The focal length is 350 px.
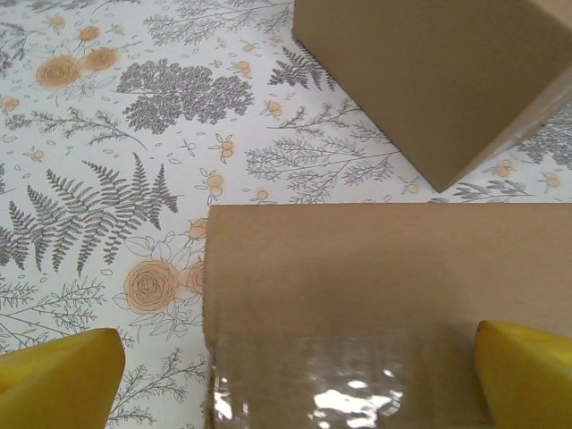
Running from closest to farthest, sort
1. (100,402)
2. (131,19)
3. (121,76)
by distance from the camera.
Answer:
1. (100,402)
2. (121,76)
3. (131,19)

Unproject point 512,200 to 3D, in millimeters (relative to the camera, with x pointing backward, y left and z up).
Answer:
(-308, -200, 13)

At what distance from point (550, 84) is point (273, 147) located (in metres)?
0.204

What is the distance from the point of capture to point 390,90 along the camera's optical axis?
0.942 feet

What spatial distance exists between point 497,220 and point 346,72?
0.811 ft

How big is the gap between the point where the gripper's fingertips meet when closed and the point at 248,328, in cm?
1.4

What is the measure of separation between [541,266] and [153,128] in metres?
0.308

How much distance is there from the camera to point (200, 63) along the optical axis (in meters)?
0.351

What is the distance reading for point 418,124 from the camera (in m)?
0.280

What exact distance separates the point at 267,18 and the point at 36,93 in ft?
0.804

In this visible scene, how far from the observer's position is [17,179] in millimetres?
292

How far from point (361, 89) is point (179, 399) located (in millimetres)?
292

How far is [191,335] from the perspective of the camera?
253mm

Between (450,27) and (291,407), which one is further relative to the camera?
(450,27)

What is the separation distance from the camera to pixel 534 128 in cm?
30.2

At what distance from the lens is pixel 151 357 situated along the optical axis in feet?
0.805

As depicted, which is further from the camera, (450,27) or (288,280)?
(450,27)

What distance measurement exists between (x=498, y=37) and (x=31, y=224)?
0.350 metres

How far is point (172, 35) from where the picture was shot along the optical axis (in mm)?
364

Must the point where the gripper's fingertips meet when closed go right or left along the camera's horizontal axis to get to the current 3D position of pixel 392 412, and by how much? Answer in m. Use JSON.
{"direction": "right", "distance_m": 0.026}

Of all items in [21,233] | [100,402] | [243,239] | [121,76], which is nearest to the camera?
[100,402]

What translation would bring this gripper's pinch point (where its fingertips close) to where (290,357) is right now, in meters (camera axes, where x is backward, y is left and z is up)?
(-0.003, 0.001, -0.005)

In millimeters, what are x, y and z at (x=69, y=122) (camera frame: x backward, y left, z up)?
(-316, 202, 85)

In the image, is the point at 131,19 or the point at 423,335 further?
the point at 131,19

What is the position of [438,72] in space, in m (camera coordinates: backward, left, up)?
(-0.235, -0.102, 0.097)

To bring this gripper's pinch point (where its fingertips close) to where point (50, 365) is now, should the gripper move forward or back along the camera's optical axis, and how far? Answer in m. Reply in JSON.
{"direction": "back", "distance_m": 0.022}

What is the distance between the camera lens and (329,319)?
0.101 m
